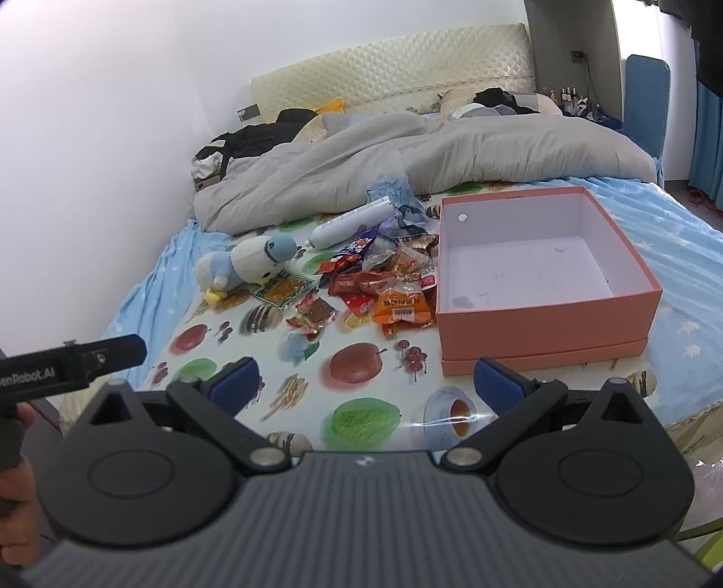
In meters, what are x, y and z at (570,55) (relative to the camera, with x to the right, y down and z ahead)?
(1.319, -1.455, 1.507)

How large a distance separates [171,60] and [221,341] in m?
2.18

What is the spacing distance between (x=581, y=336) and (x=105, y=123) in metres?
2.00

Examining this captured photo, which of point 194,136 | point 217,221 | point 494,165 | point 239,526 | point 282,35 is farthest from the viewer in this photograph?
point 194,136

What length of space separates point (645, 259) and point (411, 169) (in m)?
0.64

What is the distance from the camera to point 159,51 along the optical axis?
1.50 m

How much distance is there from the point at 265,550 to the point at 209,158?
2.28m

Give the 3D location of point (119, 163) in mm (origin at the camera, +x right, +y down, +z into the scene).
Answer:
(-1279, -603, 1304)

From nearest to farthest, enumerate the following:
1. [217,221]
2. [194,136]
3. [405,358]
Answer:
[405,358] → [217,221] → [194,136]

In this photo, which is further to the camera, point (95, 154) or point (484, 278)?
point (95, 154)

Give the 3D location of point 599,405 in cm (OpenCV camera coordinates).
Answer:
(5.8, 3.1, 6.5)

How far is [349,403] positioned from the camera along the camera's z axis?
1.478 ft

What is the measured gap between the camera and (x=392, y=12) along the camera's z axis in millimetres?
1607

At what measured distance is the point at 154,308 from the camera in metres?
0.80

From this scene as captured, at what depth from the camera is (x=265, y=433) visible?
434 millimetres

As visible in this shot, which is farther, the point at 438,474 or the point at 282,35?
the point at 282,35

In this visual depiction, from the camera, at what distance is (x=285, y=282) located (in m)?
0.75

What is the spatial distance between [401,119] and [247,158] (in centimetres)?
85.7

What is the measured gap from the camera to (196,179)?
1.96 metres

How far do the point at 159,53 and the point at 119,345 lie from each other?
2.39 metres

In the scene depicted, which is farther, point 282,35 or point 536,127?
point 282,35

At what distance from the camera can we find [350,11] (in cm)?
162.3

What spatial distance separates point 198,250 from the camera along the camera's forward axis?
1033 mm
